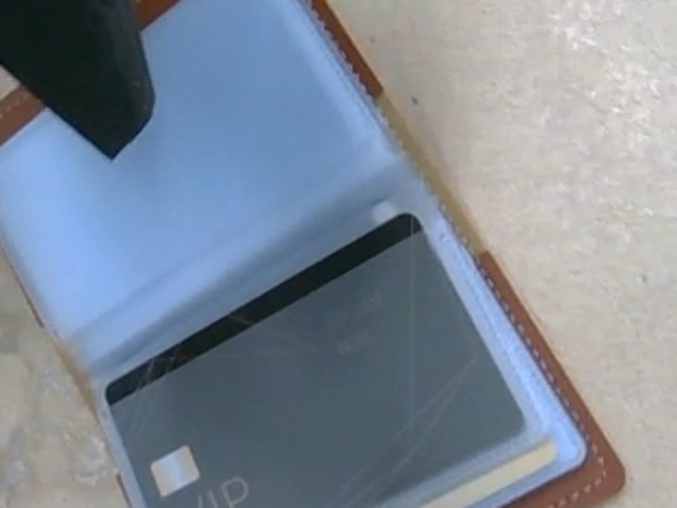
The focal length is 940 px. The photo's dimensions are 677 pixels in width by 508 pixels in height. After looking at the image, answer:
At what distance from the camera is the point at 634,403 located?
0.20 metres

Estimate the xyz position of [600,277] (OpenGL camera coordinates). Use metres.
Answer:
(0.055, -0.006, -0.207)

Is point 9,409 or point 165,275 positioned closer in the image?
point 165,275

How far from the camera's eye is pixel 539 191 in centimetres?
21.6

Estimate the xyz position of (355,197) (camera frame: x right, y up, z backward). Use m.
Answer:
(0.003, 0.012, -0.215)

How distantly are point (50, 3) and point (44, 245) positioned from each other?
7.3 cm

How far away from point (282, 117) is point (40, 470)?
111 millimetres

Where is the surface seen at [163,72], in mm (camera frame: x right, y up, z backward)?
(-42, 42, -222)

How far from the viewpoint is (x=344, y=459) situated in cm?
20.1

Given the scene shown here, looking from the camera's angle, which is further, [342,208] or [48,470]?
[48,470]

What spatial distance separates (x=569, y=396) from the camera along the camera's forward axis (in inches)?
7.82

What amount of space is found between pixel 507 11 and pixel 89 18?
0.10 m

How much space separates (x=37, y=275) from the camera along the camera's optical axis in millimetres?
228

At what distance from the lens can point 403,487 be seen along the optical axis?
0.20m

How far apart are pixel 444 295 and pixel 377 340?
0.02m

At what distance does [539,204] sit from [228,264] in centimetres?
7.1

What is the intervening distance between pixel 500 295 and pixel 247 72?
0.08m

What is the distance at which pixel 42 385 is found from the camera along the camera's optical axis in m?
0.24

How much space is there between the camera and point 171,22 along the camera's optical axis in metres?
0.22

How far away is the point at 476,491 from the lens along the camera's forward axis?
0.19 metres
